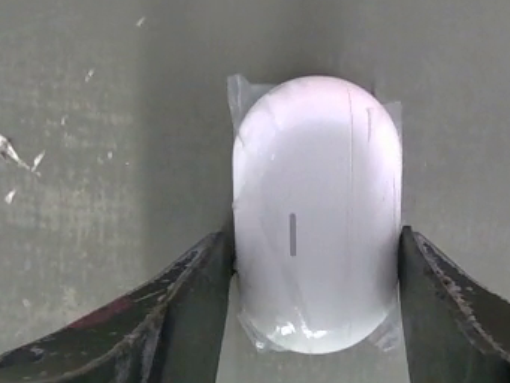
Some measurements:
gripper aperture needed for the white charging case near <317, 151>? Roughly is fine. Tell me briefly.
4 cm or so.
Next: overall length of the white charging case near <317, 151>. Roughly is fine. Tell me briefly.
My estimate is 7 cm.
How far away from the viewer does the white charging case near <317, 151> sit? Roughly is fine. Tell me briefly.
The depth is 13 cm.
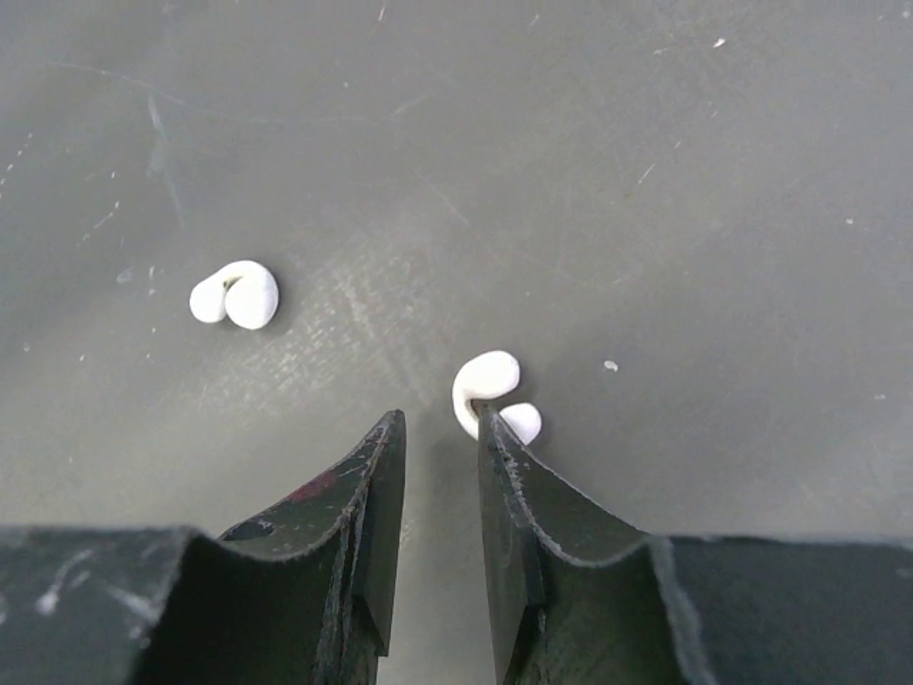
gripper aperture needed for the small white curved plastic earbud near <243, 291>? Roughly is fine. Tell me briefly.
3 cm or so.
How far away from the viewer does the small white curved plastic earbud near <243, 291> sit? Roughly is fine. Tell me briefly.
The depth is 17 cm.
